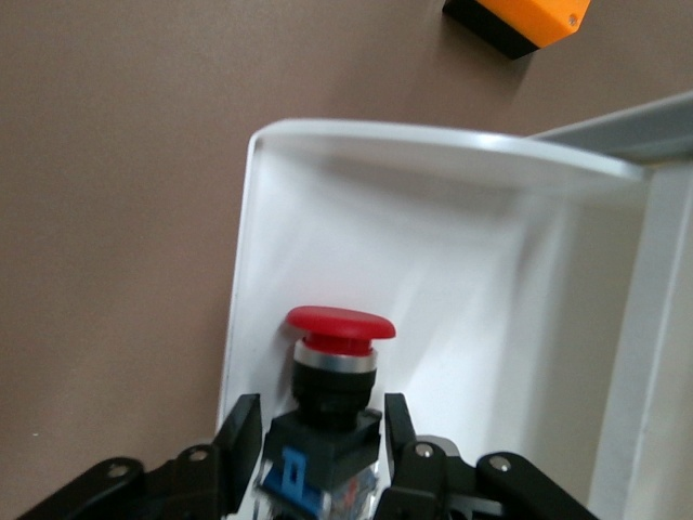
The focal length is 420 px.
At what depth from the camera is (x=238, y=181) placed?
0.961ft

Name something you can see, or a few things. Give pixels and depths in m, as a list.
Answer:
- button (330, 379): 0.142 m

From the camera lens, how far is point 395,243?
16.8cm

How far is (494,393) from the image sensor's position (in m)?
0.188

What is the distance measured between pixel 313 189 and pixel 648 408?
0.126 metres

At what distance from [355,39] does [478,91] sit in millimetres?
108

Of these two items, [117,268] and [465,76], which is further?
[465,76]

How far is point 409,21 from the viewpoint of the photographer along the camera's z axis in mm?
313

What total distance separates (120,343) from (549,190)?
0.277 m

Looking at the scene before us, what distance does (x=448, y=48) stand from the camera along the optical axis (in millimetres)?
325

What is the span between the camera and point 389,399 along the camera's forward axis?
150 millimetres

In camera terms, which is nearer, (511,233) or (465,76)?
(511,233)

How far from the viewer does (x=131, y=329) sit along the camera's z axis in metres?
0.285

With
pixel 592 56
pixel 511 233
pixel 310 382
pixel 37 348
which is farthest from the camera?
pixel 592 56

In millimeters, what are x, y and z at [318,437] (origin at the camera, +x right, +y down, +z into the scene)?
(-10, 58, 138)

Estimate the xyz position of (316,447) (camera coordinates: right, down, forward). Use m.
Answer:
(-0.011, 0.060, 0.136)

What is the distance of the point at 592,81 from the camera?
14.60 inches

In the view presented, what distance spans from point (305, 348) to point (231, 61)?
223 mm
